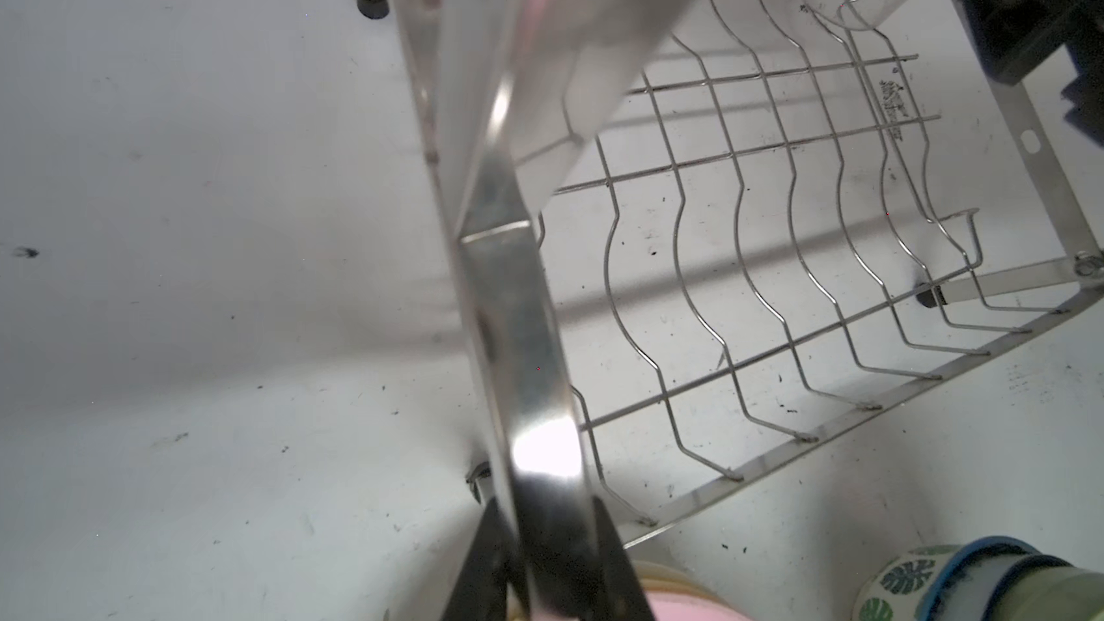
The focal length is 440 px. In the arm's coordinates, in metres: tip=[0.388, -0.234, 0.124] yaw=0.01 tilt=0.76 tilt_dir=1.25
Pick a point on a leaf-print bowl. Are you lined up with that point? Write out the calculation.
Leaf-print bowl: pixel (895, 595)
Where the gripper would land if lowered vertically: (464, 447)
Error right in the picture: about 0.194 m
Error up in the picture: about -0.064 m
Picture right, in the arm's axes = (cos(yaw), sin(yaw)) = (cos(0.01), sin(0.01)) = (1.000, 0.010)
Picture up, in the arm's axes = (-sin(yaw), cos(yaw)) = (-0.010, 1.000)
Move = error right * picture right + error up * picture up = 0.194 * (1.000, 0.010) + (-0.064) * (-0.010, 1.000) = (0.195, -0.062) m
Target = tip + move = (0.388, -0.234) + (0.195, -0.062) = (0.583, -0.296) m
Distance to move = sqrt(0.195^2 + (-0.062)^2) = 0.205 m
Lined up (within 0.02 m)? 0.205 >= 0.02, so no
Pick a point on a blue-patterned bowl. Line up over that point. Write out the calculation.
Blue-patterned bowl: pixel (976, 559)
Where the gripper would land if lowered vertically: (464, 447)
Error right in the picture: about 0.219 m
Error up in the picture: about -0.045 m
Picture right, in the arm's axes = (cos(yaw), sin(yaw)) = (cos(0.01), sin(0.01)) = (1.000, 0.010)
Picture up, in the arm's axes = (-sin(yaw), cos(yaw)) = (-0.010, 1.000)
Move = error right * picture right + error up * picture up = 0.219 * (1.000, 0.010) + (-0.045) * (-0.010, 1.000) = (0.219, -0.043) m
Target = tip + move = (0.388, -0.234) + (0.219, -0.043) = (0.607, -0.277) m
Distance to move = sqrt(0.219^2 + (-0.043)^2) = 0.223 m
Lined up before moving (within 0.02 m)? 0.223 >= 0.02, so no
